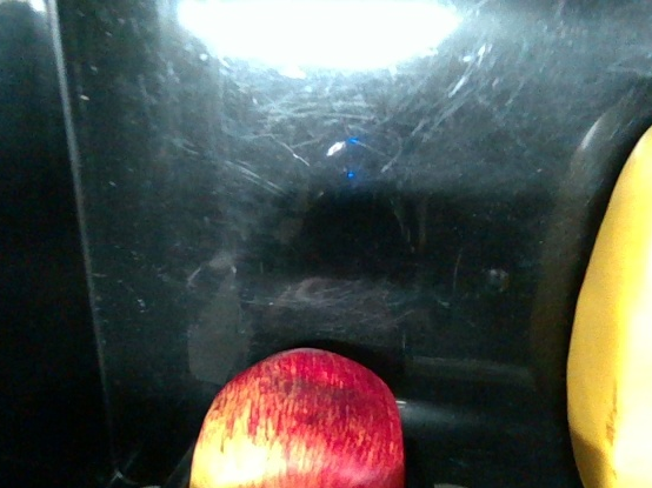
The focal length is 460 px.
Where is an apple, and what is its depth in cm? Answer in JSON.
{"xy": [298, 460], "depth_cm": 11.9}
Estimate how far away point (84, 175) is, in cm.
15.7
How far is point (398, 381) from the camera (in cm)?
17.6
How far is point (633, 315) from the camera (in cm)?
12.6
